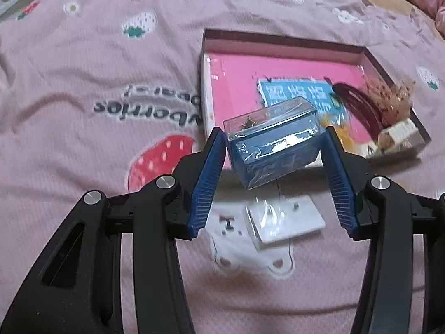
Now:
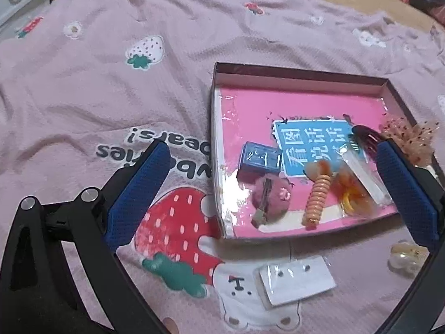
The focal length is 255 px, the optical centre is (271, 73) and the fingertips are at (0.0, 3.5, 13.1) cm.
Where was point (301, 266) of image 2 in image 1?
[289, 204]
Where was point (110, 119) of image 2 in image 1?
[107, 78]
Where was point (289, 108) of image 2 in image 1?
[272, 69]
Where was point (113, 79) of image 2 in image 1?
[110, 46]
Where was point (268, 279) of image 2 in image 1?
[258, 218]
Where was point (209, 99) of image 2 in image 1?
[199, 61]
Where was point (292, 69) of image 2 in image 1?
[275, 36]
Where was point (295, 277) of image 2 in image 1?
[284, 216]
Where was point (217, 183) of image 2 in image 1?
[207, 130]
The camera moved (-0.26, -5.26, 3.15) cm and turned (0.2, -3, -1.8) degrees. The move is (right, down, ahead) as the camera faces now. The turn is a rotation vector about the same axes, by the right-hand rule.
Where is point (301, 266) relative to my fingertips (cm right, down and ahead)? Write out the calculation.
Same point in image 1: (289, 204)
Lens distortion: too large to triangulate
Depth by eye ≈ 18.4 cm
Right of the camera ≈ 2.8 cm
Down from the camera ≈ 17.8 cm
From the fingertips = (right, down, depth) - fingertips = (2.8, 17.8, 18.4) - (0.0, 3.5, 13.1) = (2.8, 14.3, 5.3) cm
Between the fingers? no
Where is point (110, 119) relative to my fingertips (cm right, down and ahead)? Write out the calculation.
Same point in image 1: (107, 78)
Lens distortion: too large to triangulate
Depth by eye ≈ 25.2 cm
Right of the camera ≈ -19.0 cm
Down from the camera ≈ 5.5 cm
From the fingertips = (right, down, depth) - fingertips = (-19.0, 5.5, 25.2) - (0.0, 3.5, 13.1) = (-19.0, 2.0, 12.1) cm
Between the fingers? no
